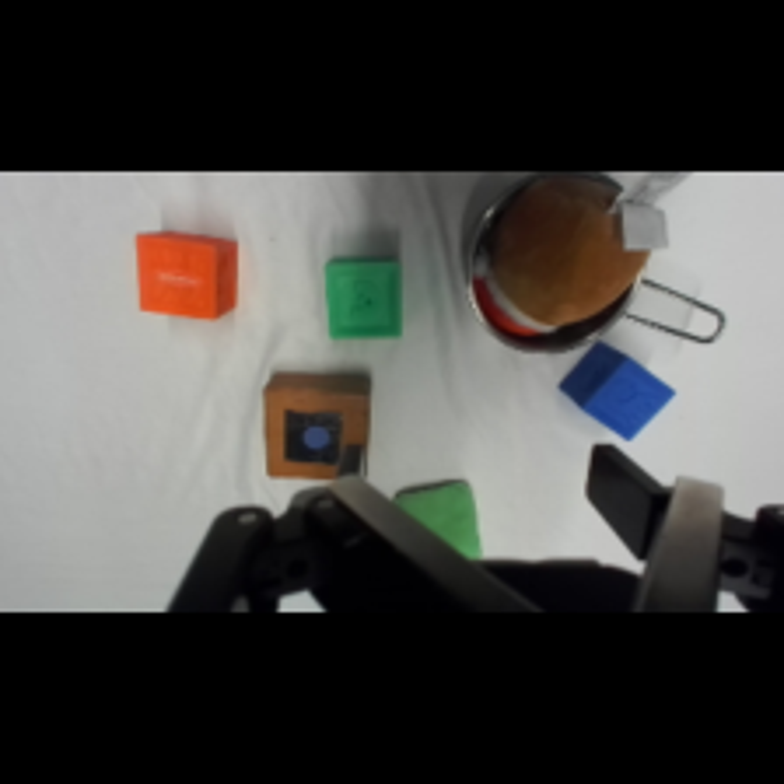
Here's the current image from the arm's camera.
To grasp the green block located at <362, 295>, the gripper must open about 5.3cm.
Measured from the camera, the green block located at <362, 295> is 32.2cm away.
